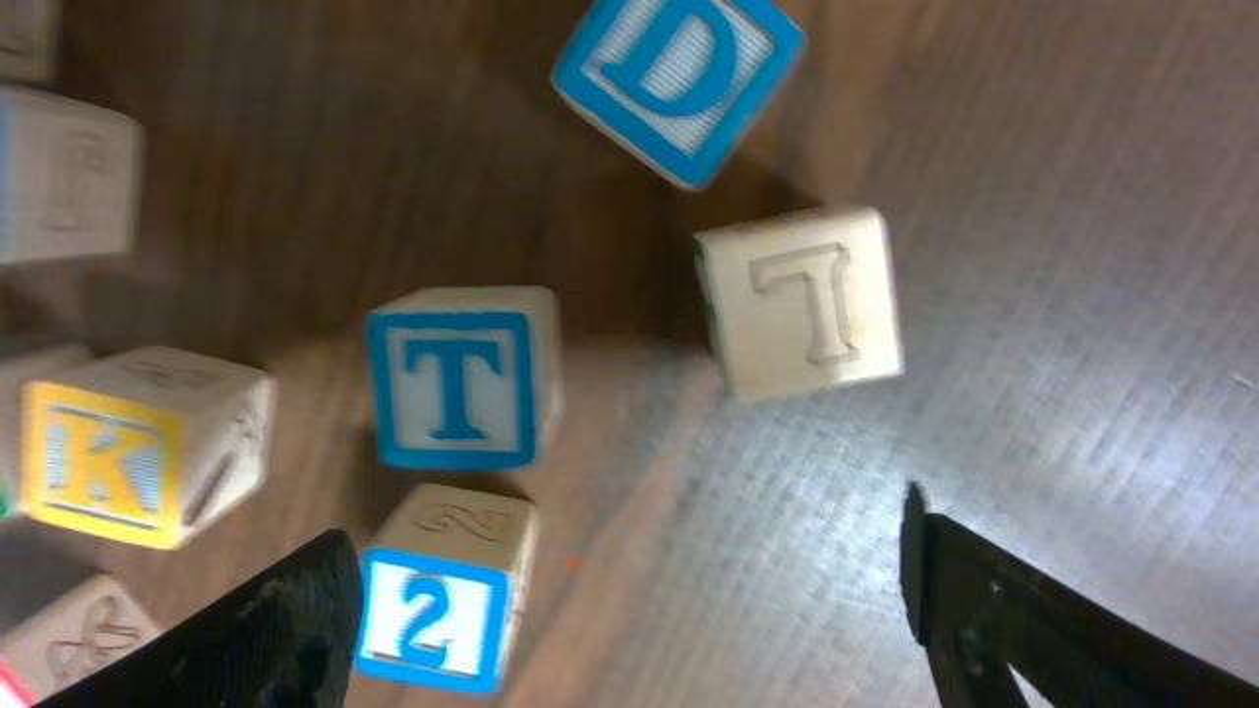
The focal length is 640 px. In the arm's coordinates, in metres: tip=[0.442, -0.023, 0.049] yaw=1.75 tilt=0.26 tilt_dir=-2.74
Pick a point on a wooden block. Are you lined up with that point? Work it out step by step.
Wooden block: pixel (797, 268)
Spot straight below the gripper: (638, 457)
Error right in the picture ~ 0.028 m
Error up in the picture ~ 0.046 m
Picture right, in the arm's axes = (cos(yaw), sin(yaw)) = (cos(1.75), sin(1.75)) = (-0.178, 0.984)
Picture up, in the arm's axes = (-sin(yaw), cos(yaw)) = (-0.984, -0.178)
Move = error right * picture right + error up * picture up = 0.028 * (-0.178, 0.984) + 0.046 * (-0.984, -0.178) = (-0.050, 0.019) m
New position = tip + move = (0.442, -0.023) + (-0.050, 0.019) = (0.392, -0.004) m
Length of the move = sqrt((-0.050)**2 + 0.019**2) = 0.053 m
Lined up (within 0.02 m)? 0.053 >= 0.02, so no
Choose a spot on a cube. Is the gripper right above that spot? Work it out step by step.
Cube: pixel (146, 431)
Spot straight below the gripper: (638, 457)
Error right in the picture ~ -0.092 m
Error up in the picture ~ 0.015 m
Picture right, in the arm's axes = (cos(yaw), sin(yaw)) = (cos(1.75), sin(1.75)) = (-0.178, 0.984)
Picture up, in the arm's axes = (-sin(yaw), cos(yaw)) = (-0.984, -0.178)
Move = error right * picture right + error up * picture up = -0.092 * (-0.178, 0.984) + 0.015 * (-0.984, -0.178) = (0.002, -0.093) m
New position = tip + move = (0.442, -0.023) + (0.002, -0.093) = (0.444, -0.116) m
Length of the move = sqrt(0.002**2 + (-0.093)**2) = 0.093 m
Lined up (within 0.02 m)? 0.093 >= 0.02, so no
